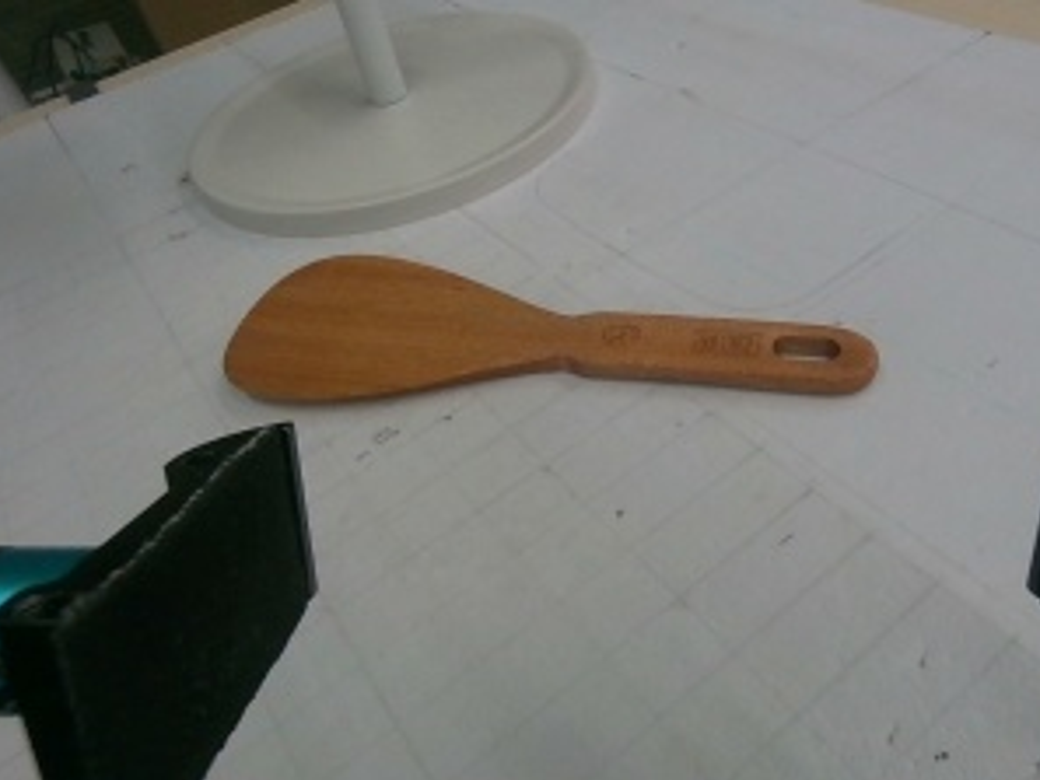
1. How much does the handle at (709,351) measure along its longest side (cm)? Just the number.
9.1
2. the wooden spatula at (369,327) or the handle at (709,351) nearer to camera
handle
